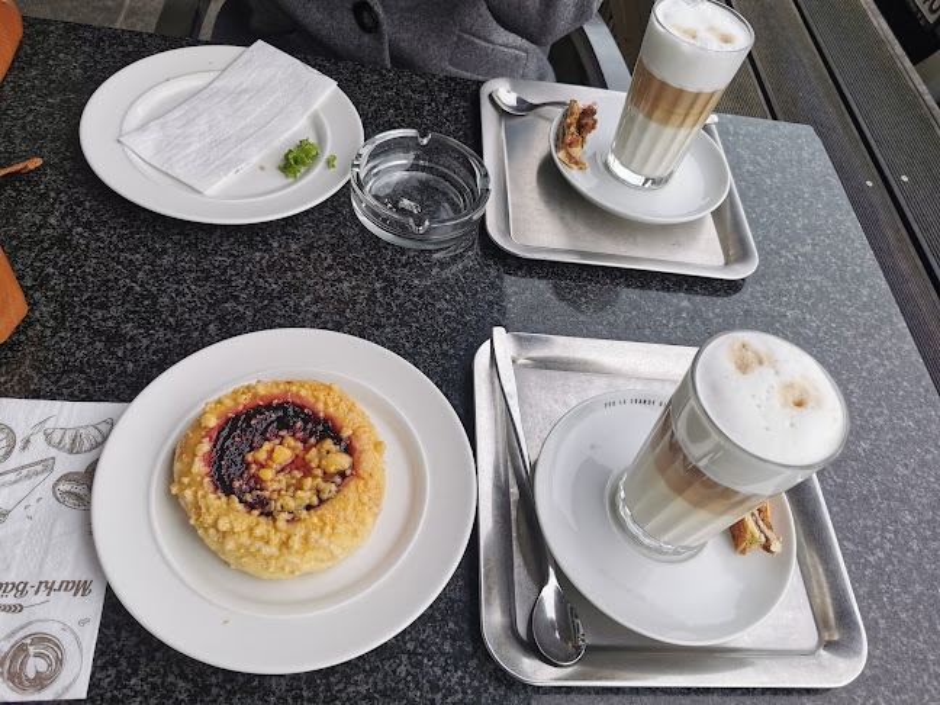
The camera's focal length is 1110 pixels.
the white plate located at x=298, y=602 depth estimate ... 561 millimeters
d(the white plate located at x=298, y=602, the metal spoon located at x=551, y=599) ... 133 millimeters
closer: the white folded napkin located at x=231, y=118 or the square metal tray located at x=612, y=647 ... The square metal tray
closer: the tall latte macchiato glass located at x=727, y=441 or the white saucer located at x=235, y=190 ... The tall latte macchiato glass
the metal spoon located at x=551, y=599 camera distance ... 587 millimeters
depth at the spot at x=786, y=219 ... 839 millimeters
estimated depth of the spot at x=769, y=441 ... 532 millimeters
